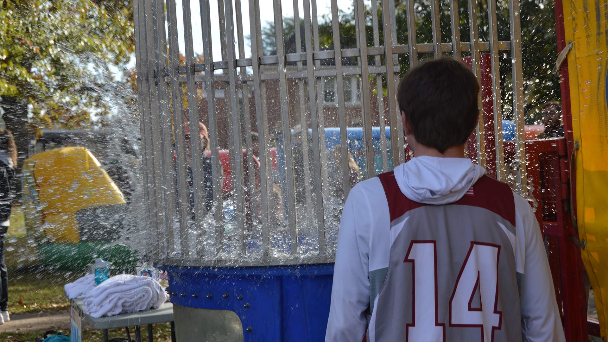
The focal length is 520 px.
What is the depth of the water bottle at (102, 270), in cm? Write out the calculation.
Edges: (98, 257), (98, 285)
Real size ≈ 21.3 cm
Size in pixels = 285 − 257 = 28 px
Distance from the camera = focal length × real size ÷ size in pixels = 520 × 21.3 ÷ 28 = 395.6 cm
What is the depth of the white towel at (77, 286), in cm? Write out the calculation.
Edges: (65, 294), (94, 282)
Real size ≈ 25.8 cm
Size in pixels = √((94 − 65)² + (294 − 282)²) = 31 px
Distance from the camera = focal length × real size ÷ size in pixels = 520 × 25.8 ÷ 31 = 432.8 cm
